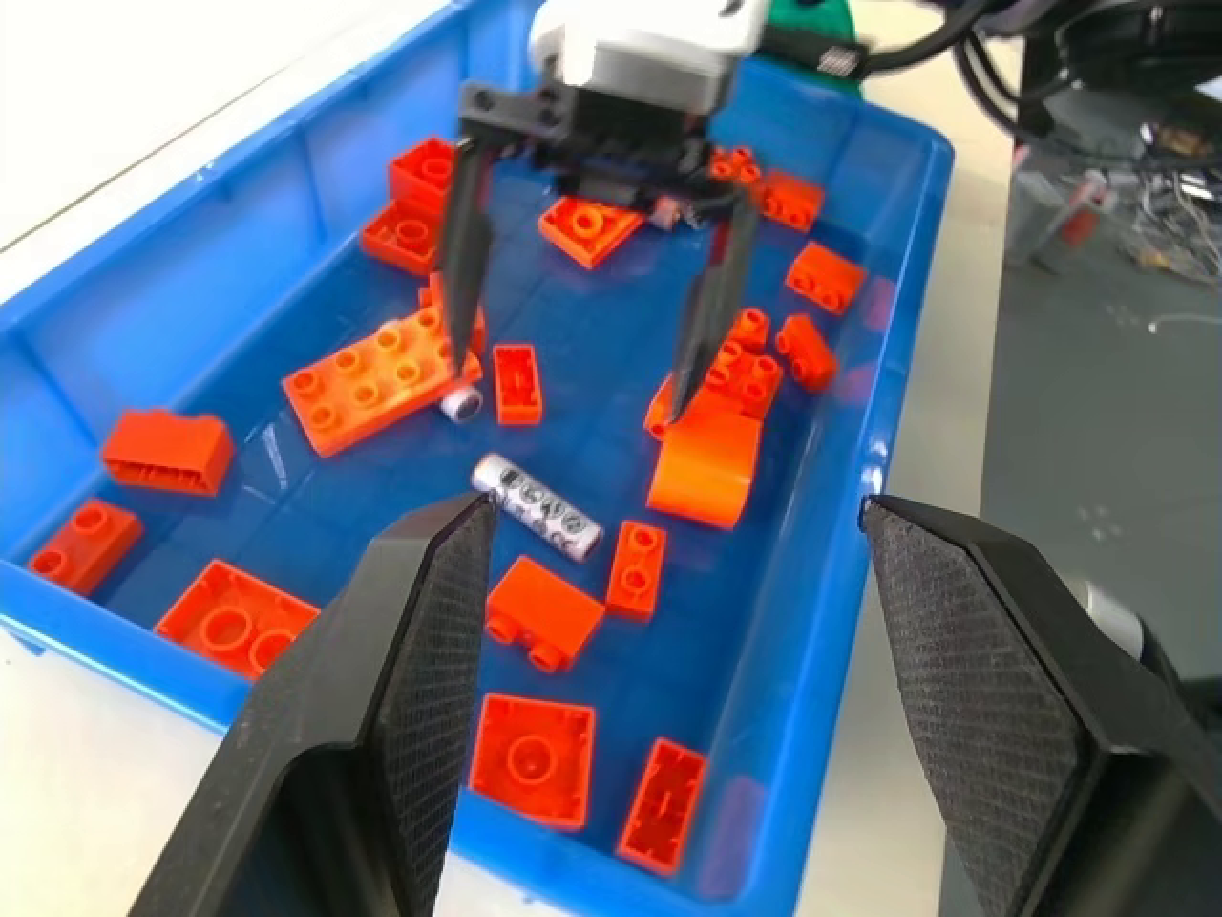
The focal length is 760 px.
Question: Tell me how long the orange brick at (384,377) is, end to end. Answer in a sentence.
Answer: My estimate is 2.1 inches.

Question: Camera distance of the blue bin at (239,277)? Tell me briefly.
Answer: 10.0 inches.

Question: How much distance separates the camera from the orange brick at (384,377)? Tell me briefly.
Answer: Maybe 9.8 inches.

